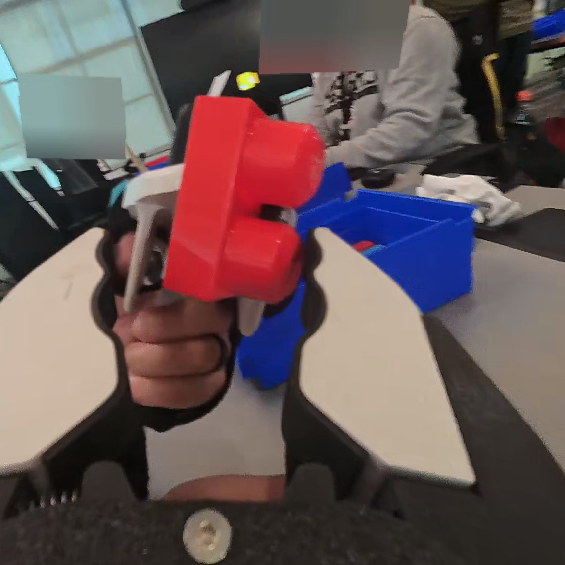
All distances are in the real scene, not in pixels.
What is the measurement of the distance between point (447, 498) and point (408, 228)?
0.523 m

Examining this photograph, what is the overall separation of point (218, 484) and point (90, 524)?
11.99 inches

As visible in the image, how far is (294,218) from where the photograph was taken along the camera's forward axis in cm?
14.8

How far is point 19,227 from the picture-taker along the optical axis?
1.172 meters

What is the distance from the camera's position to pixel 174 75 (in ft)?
11.115

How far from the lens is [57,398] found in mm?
65

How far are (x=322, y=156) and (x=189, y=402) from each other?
0.148m

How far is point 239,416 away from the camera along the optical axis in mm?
407

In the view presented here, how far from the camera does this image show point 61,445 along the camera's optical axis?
0.194 feet

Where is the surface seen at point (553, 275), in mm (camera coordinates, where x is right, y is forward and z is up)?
(284, 493, 11)

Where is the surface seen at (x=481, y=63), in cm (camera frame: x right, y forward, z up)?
(58.7, 130.7, 67.5)

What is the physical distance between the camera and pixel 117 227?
188 millimetres

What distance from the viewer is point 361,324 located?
92 mm

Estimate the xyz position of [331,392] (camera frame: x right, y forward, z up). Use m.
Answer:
(0.008, 0.076, -0.019)

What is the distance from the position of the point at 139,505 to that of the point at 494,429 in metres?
0.058

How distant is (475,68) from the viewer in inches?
52.08
